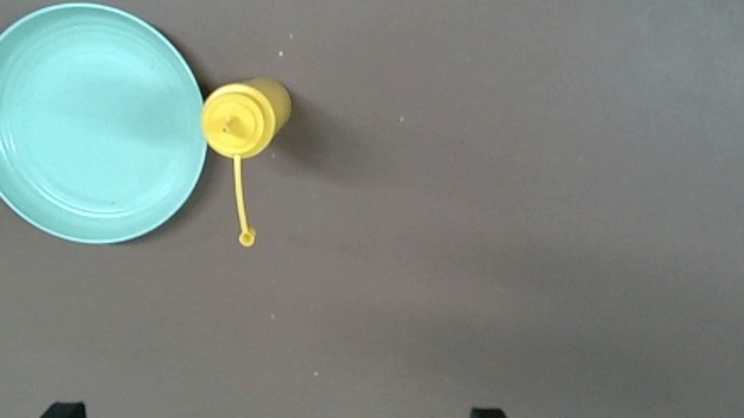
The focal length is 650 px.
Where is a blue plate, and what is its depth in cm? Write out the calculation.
Location: (90, 144)
Edge pixels: (75, 5), (98, 241)
Size in pixels = √((98 − 75)² + (241 − 5)²) = 237 px
Actual size ≈ 19.7 cm
Depth = focal length × actual size ÷ size in pixels = 650 × 19.7 ÷ 237 = 54.0 cm
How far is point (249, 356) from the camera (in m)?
0.602
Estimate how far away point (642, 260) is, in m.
0.567
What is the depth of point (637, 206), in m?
0.558
